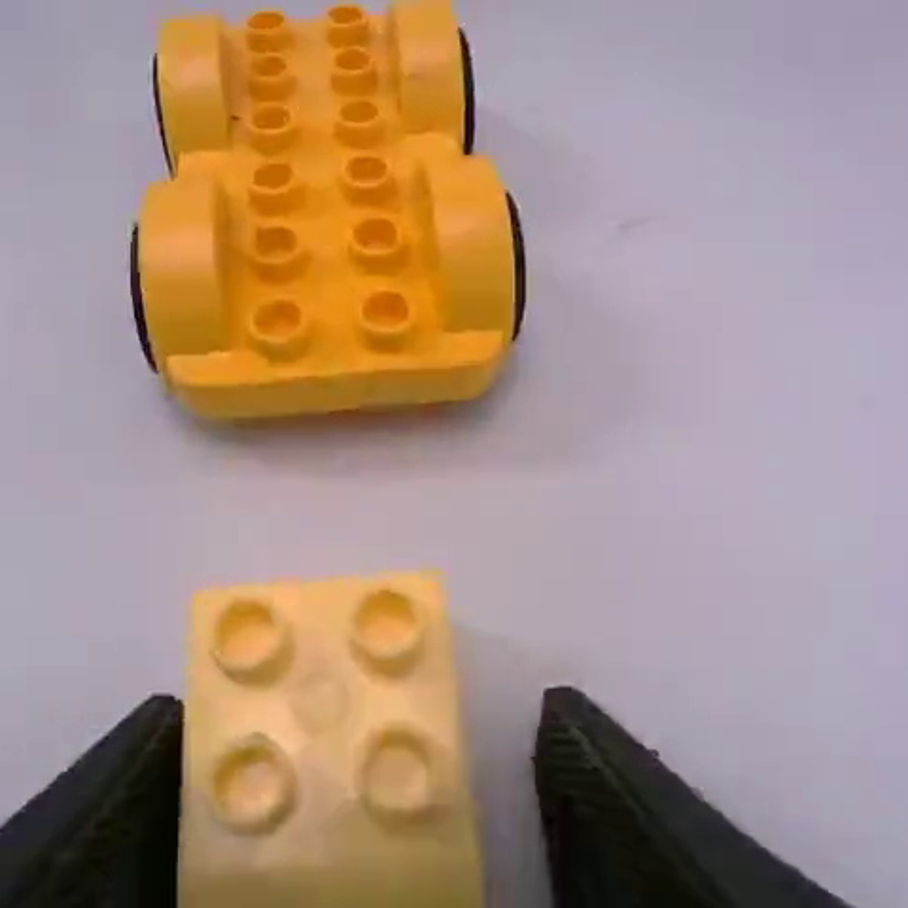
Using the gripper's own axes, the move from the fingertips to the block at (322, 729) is 0.5 centimetres left, 1.2 centimetres up and 1.1 centimetres back.
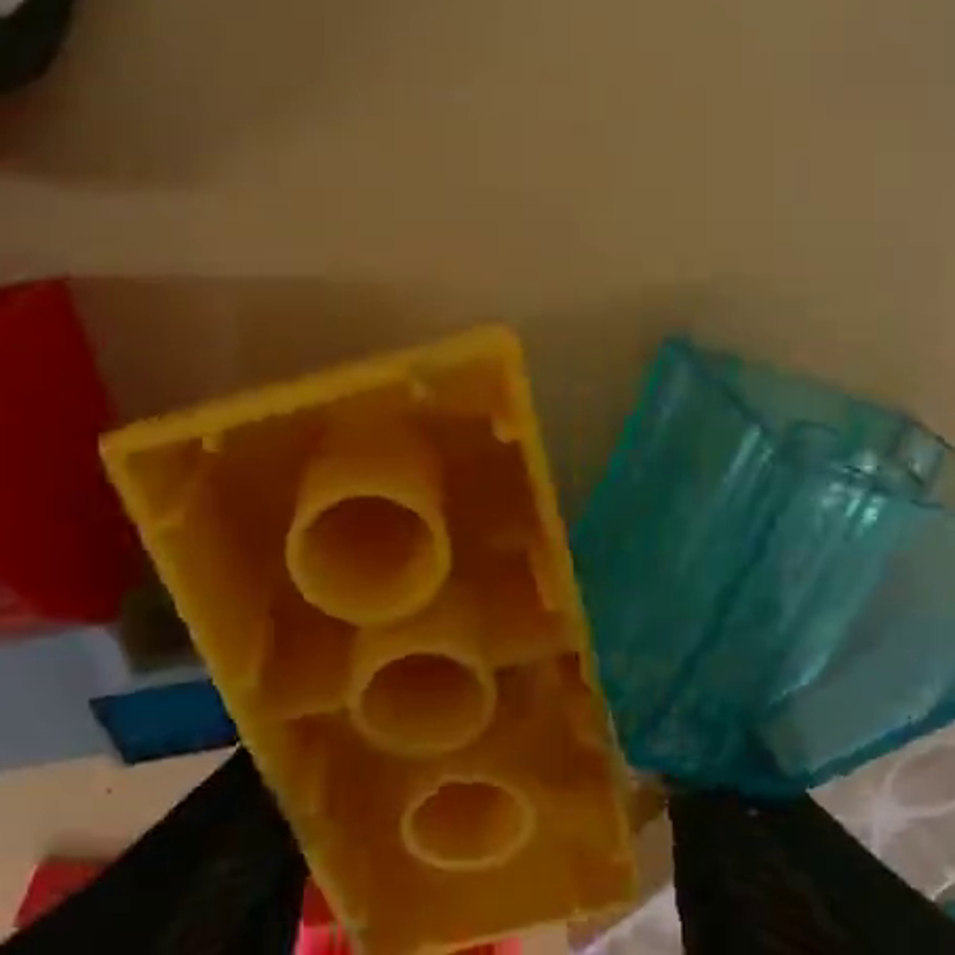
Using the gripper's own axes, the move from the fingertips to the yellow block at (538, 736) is 0.4 centimetres right, 1.4 centimetres up and 1.1 centimetres back.
